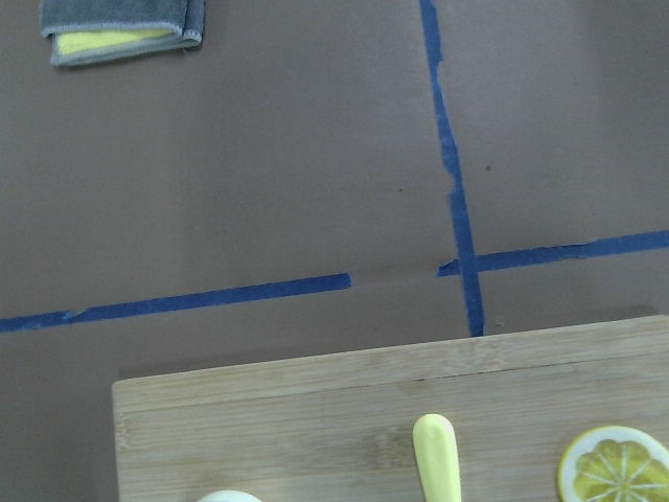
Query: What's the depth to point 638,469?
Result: 245 mm.
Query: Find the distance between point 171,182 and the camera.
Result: 336 mm.
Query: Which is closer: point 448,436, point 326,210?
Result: Point 448,436.
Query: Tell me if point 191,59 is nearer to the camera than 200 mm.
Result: No.
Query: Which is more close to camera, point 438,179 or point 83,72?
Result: Point 438,179.
